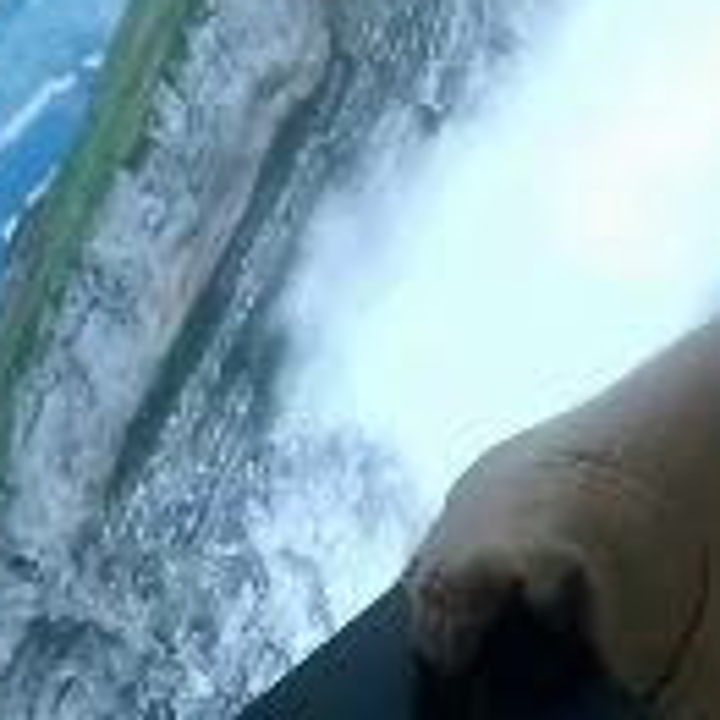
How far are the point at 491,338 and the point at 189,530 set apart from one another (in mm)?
199

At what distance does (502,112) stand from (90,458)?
0.307m

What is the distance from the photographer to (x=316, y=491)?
2.081 ft

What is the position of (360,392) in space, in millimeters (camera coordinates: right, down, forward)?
(0, 16, 631)

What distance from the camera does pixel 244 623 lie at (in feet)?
2.105

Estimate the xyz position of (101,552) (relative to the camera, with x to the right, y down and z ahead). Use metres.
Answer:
(-0.141, 0.106, 0.726)

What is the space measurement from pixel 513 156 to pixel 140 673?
32.3 centimetres

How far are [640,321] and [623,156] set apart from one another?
3.10 inches

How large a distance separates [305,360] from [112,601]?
0.175 meters

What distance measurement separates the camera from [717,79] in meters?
0.571

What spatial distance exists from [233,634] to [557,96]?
301 mm

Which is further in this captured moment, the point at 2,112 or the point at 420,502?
the point at 2,112

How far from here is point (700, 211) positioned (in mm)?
557

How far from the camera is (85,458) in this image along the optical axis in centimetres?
75.6

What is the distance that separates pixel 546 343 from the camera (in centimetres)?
58.0

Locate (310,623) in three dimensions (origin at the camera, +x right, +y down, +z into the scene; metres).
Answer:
(-0.023, 0.123, 0.612)

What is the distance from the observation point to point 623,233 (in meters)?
0.574

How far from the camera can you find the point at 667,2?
59.4 cm

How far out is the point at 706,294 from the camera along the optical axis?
546 mm

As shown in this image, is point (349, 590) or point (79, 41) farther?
point (79, 41)

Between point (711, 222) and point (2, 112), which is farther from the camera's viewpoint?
point (2, 112)
